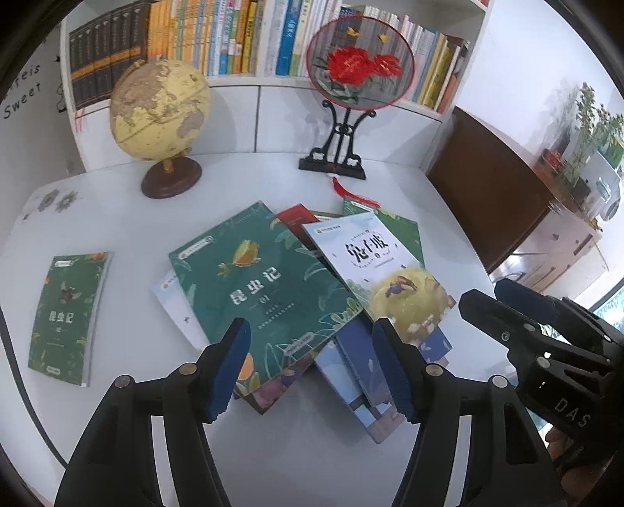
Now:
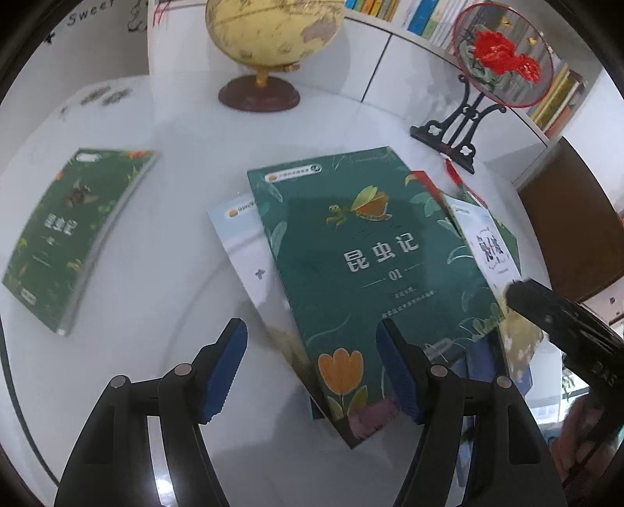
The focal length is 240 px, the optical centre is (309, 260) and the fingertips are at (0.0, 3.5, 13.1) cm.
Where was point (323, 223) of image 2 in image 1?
[216, 277]
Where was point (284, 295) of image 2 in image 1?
[201, 329]
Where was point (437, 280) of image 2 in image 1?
[297, 294]
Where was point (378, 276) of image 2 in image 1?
[253, 303]
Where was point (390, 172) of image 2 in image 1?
[260, 222]
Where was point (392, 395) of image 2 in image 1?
[279, 376]
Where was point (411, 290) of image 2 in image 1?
[277, 306]
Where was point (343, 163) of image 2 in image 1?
[226, 229]
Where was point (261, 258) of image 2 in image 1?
[185, 310]
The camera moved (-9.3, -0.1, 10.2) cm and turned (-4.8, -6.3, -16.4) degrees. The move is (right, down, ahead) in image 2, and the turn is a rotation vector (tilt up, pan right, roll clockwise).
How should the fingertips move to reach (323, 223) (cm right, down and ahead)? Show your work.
Match in image 1: (216, 277)
Lens distortion: too large to triangulate
Depth ≈ 18.9 cm
Right of the camera = (x − centre x) × depth / focal length = (323 − 309) × 18.9 / 240 = 1.1 cm
Down from the camera = (y − centre y) × depth / focal length = (223 − 260) × 18.9 / 240 = -2.9 cm
Offset = (right, down, depth) − fingertips = (1.1, -2.9, 18.9) − (0.0, 3.5, 13.1) = (1.1, -6.4, 5.8) cm
Between the fingers? no
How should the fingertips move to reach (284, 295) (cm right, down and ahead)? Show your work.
Match in image 1: (201, 329)
Lens distortion: too large to triangulate
Depth ≈ 16.7 cm
Right of the camera = (x − centre x) × depth / focal length = (284 − 309) × 16.7 / 240 = -1.7 cm
Down from the camera = (y − centre y) × depth / focal length = (295 − 260) × 16.7 / 240 = 2.4 cm
Offset = (right, down, depth) − fingertips = (-1.7, 2.4, 16.7) − (0.0, 3.5, 13.1) = (-1.7, -1.1, 3.6) cm
Between the fingers? no
